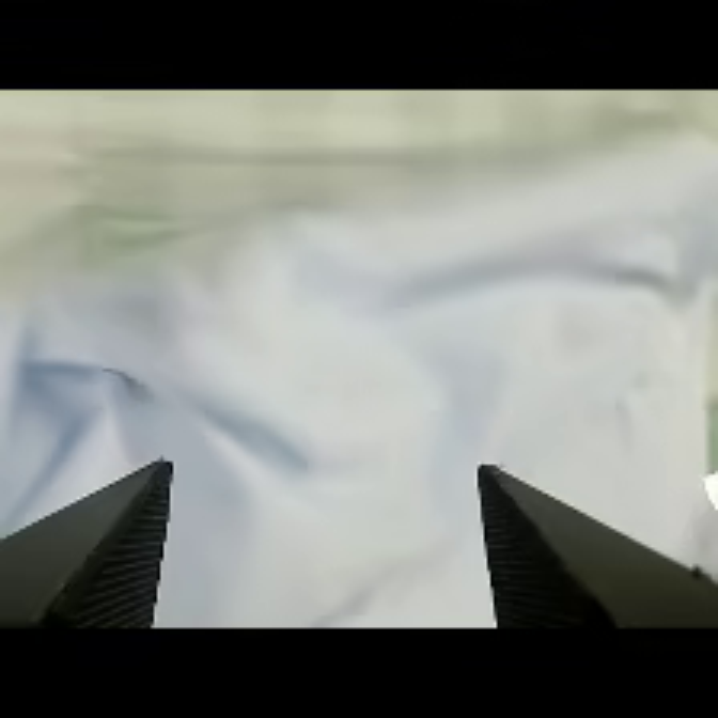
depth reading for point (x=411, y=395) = 378 mm
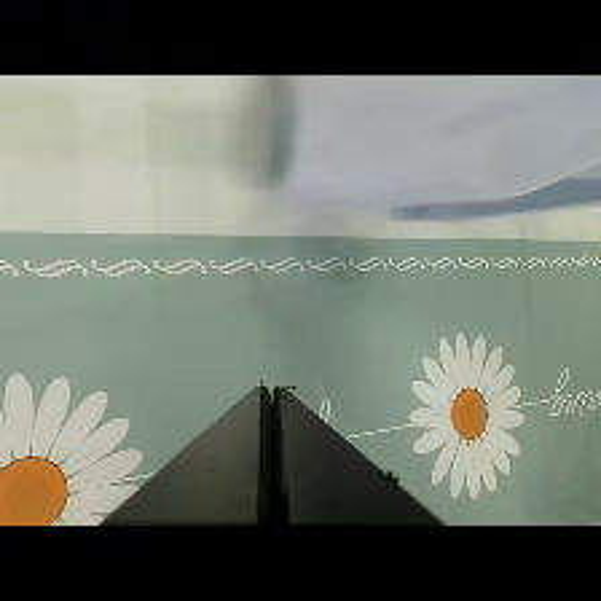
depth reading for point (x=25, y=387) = 319 mm
